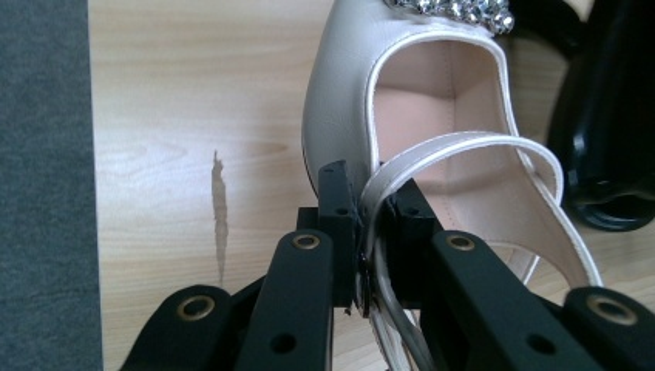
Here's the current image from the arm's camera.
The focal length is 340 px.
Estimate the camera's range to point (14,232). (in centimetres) Estimated at 69.7 centimetres.
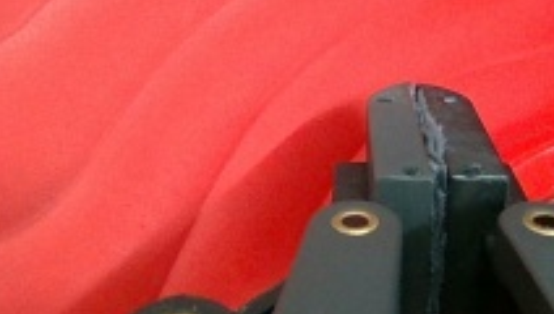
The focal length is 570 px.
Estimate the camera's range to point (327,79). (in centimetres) Estimated at 12.0 centimetres.
